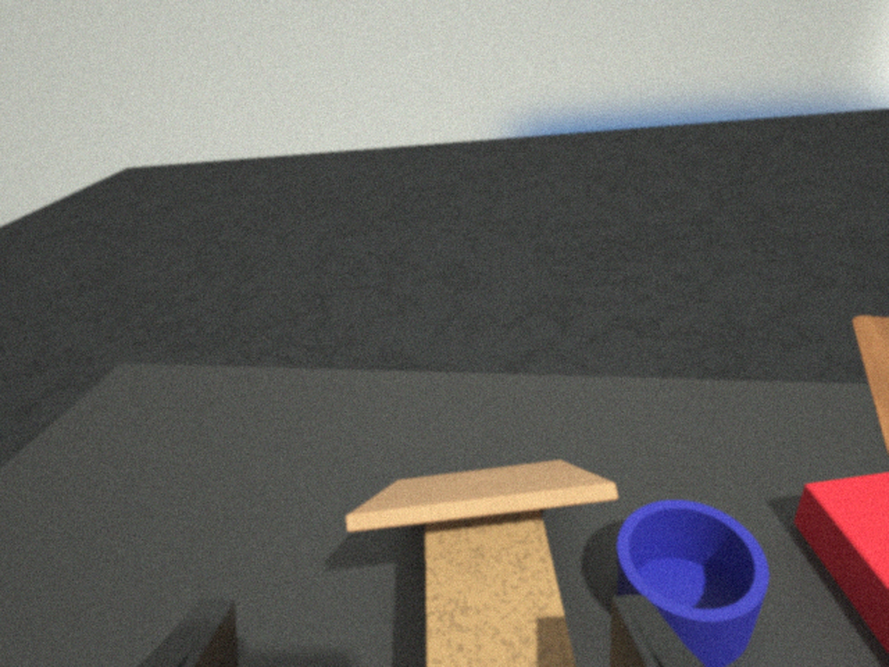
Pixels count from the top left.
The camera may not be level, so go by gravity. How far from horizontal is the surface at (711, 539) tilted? About 89°.
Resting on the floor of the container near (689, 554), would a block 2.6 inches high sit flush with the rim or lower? No.
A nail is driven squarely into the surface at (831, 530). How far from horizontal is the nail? About 1°.
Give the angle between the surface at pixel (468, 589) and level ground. About 0°.
